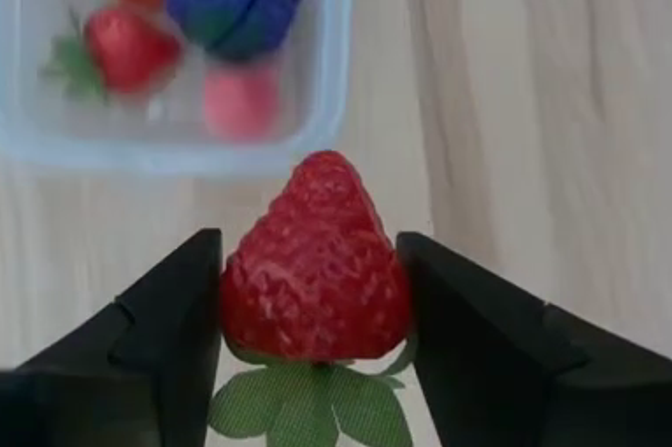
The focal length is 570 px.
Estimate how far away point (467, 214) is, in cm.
22.5
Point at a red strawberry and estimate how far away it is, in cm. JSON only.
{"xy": [314, 291], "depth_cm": 8.5}
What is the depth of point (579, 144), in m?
0.22
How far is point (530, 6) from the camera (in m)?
0.23
